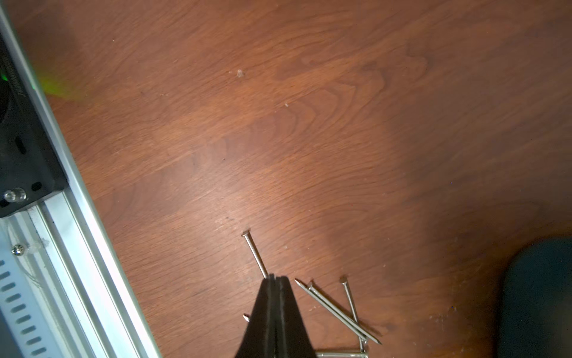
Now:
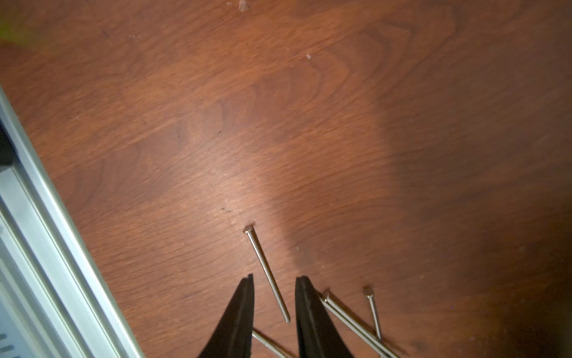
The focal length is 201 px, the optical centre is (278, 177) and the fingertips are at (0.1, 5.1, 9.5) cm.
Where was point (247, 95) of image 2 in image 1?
[244, 132]
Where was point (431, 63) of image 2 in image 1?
[371, 107]
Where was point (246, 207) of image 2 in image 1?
[244, 215]
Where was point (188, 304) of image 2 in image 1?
[198, 300]
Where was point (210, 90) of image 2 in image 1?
[217, 130]
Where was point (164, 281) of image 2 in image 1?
[179, 281]
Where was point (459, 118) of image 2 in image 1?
[396, 143]
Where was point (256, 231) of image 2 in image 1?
[252, 235]
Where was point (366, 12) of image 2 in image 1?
[324, 75]
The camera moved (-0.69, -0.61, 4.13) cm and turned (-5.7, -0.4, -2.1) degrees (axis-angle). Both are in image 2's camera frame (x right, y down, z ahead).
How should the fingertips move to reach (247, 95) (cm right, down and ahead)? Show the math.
Match in image 1: (244, 132)
Lens distortion: small
With the camera's turn undone = (244, 132) rotated by (5.7, 0.4, 2.1) degrees = (247, 109)
Shift in y = 109 - 95 = 14 px
Pixels from centre = 109 - 177 = -68 px
Depth = (focal length · move down - pixels from centre · move ahead) / shift = (201 · (-0.61) - (-68) · 4.13) / 14 = (-122.61 - (-280.84)) / 14 = 158.23 / 14 = 11.3 cm
Right of the camera ≈ -1.8 cm
Down from the camera ≈ -4.3 cm
Offset = (right, down, depth) - fingertips = (-1.8, -4.3, 11.3) - (0.1, 5.1, 9.5) = (-1.9, -9.4, 1.8) cm
Would closing now pinch that exact spot? no
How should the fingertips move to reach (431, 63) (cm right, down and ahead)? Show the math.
Match in image 1: (371, 107)
Lens distortion: small
With the camera's turn undone = (371, 107) rotated by (5.7, 0.4, 2.1) degrees = (379, 87)
Shift in x = 379 - 431 = -52 px
Pixels from centre = 379 - 278 = 101 px
Depth = (focal length · move right - pixels from centre · move ahead) / shift = (201 · (-0.69) - 101 · 4.13) / (-52) = (-138.69 - 417.13) / (-52) = -555.82 / (-52) = 10.7 cm
Right of the camera ≈ 8.2 cm
Down from the camera ≈ -5.7 cm
Offset = (right, down, depth) - fingertips = (8.2, -5.7, 10.7) - (0.1, 5.1, 9.5) = (8.1, -10.8, 1.2) cm
Would closing now pinch that exact spot? no
